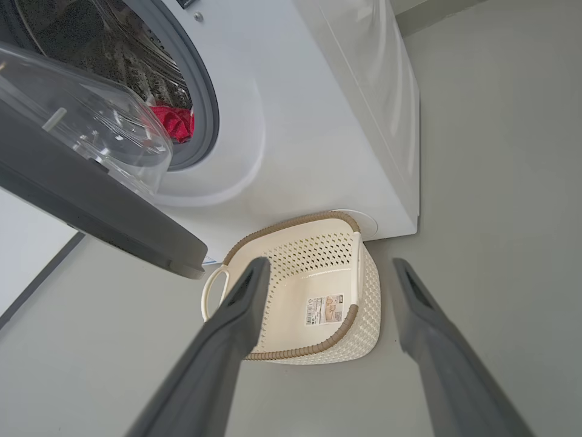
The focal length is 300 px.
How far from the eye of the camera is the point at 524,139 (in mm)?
498

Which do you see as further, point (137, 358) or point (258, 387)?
point (137, 358)

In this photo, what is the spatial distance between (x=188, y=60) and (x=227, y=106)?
0.07m

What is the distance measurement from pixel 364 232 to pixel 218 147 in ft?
0.93

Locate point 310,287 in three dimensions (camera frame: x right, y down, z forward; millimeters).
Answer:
(39, 140, 591)

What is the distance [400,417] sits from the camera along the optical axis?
1.257 ft

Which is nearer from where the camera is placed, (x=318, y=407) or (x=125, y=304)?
(x=318, y=407)

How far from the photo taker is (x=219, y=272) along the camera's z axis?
1.827 ft

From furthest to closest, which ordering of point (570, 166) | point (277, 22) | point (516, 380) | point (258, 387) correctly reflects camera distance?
1. point (258, 387)
2. point (570, 166)
3. point (516, 380)
4. point (277, 22)

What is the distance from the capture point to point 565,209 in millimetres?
397

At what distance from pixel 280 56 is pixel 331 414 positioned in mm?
482

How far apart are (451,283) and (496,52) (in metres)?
0.59

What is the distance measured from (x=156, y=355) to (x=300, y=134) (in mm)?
696

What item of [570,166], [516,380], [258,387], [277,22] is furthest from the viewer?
[258,387]

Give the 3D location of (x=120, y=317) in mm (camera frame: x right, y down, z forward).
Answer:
(-541, 314, 982)

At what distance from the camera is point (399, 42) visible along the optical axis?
0.60 m

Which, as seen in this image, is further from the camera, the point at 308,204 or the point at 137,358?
the point at 137,358

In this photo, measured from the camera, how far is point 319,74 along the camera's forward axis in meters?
0.30

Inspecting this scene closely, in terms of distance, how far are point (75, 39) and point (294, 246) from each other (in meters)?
0.53

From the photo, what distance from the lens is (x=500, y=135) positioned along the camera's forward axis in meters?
0.53

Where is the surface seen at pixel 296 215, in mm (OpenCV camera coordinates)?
(9, -4, 536)

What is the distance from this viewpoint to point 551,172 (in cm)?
43.8

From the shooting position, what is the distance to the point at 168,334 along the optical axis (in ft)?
2.60
